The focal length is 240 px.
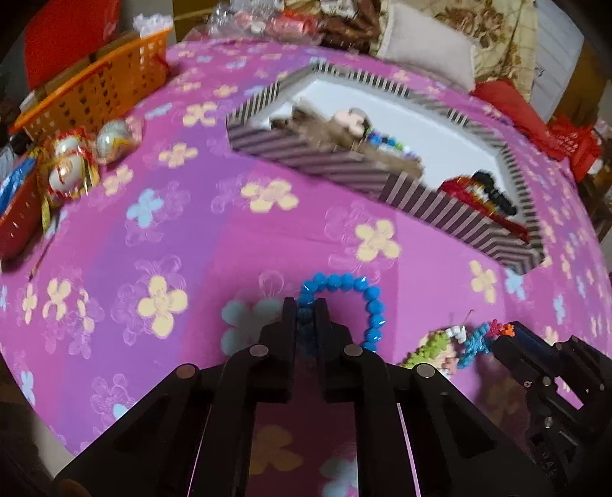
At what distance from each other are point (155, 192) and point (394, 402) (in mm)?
223

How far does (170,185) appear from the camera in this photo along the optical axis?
18.3 centimetres

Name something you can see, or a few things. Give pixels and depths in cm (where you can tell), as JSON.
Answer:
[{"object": "orange basket", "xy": [100, 88]}, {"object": "blue bead bracelet", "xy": [370, 300]}, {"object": "striped box", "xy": [344, 168], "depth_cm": 17.4}]

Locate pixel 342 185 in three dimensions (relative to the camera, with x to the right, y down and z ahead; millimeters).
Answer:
(34, -55, 191)

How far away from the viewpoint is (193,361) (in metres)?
0.12

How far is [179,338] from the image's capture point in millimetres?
124

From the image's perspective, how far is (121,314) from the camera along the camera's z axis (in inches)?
4.90

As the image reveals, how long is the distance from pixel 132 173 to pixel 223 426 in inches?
9.73

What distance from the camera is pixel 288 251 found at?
16.0 cm

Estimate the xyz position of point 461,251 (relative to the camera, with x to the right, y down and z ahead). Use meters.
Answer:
(0.140, 0.001, 0.173)

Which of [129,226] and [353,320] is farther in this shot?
[129,226]

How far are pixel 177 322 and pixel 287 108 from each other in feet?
0.84

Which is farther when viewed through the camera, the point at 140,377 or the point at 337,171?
the point at 337,171

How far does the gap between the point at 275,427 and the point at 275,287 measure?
8.7cm

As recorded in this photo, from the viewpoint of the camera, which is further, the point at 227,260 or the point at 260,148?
the point at 260,148

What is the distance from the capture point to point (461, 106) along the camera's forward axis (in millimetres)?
351

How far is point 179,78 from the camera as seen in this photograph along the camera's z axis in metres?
0.32

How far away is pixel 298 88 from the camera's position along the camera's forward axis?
0.27 metres
